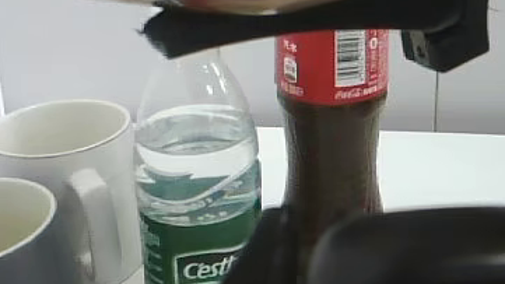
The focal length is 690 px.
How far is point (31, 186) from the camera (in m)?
0.33
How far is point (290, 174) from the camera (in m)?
0.39
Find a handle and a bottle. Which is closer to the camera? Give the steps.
Handle: pixel (93, 193), depth ~ 35.5 cm
Bottle: pixel (195, 132), depth ~ 30.4 cm
Compare the depths: 30.4 < 35.5
Closer: bottle
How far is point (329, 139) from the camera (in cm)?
36.3
